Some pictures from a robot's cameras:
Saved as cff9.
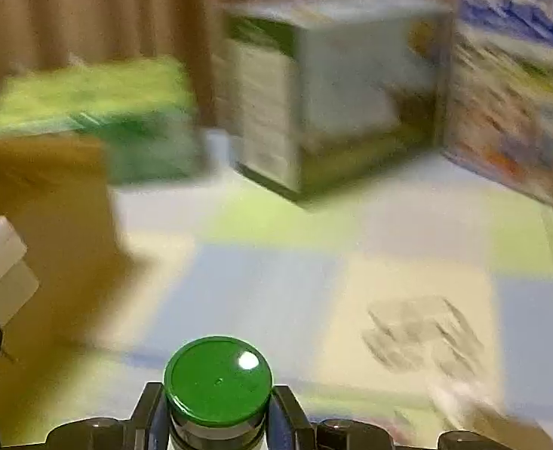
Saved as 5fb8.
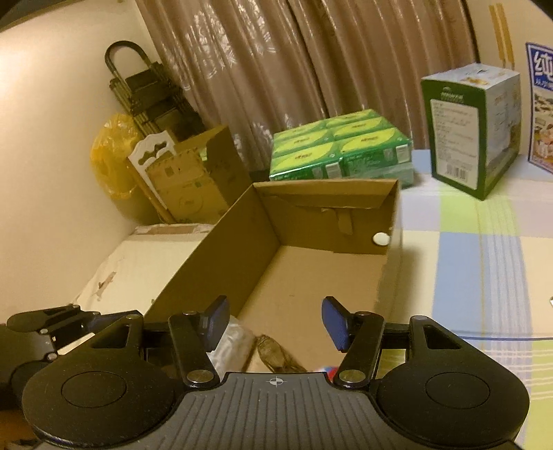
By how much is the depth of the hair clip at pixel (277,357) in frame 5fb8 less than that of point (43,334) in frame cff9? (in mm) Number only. 116
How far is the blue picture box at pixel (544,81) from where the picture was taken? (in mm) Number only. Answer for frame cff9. 581
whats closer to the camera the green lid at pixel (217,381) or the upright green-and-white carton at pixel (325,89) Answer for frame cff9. green lid
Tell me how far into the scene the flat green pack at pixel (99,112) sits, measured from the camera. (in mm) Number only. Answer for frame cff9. 636
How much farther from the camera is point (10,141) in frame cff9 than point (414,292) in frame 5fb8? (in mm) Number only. 193
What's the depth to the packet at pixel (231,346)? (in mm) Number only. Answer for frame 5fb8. 267
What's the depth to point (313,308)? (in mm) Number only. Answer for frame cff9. 479
